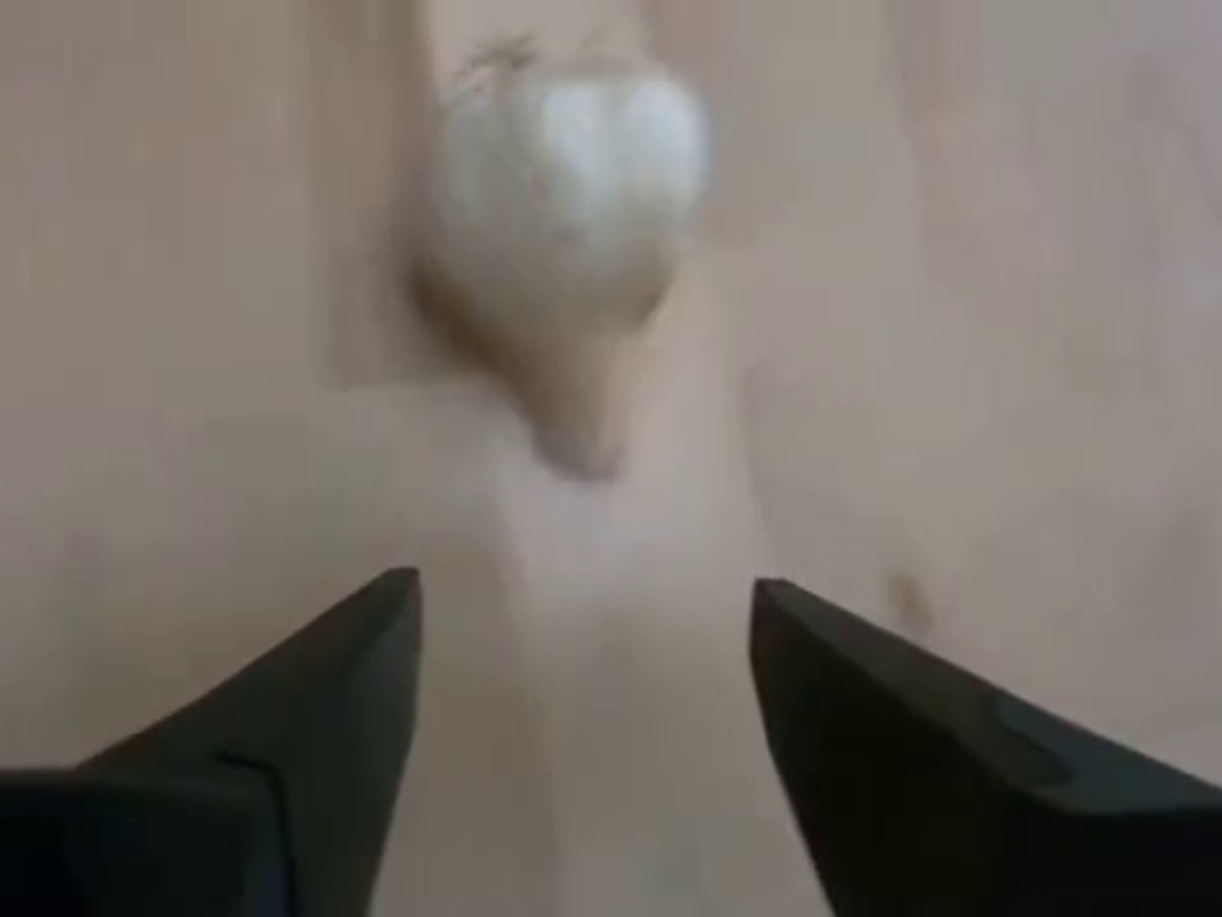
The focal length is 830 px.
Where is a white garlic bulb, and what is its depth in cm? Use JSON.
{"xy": [566, 169], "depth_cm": 11.2}
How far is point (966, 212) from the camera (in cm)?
16.8
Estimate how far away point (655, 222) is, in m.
0.12
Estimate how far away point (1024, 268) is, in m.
0.17
